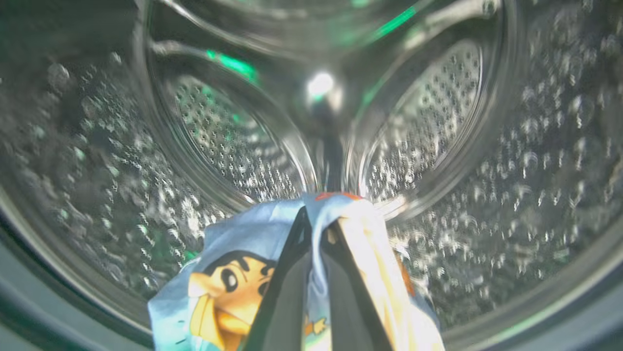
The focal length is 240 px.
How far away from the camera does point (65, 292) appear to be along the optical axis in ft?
0.421

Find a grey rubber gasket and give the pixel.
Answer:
[39, 302]
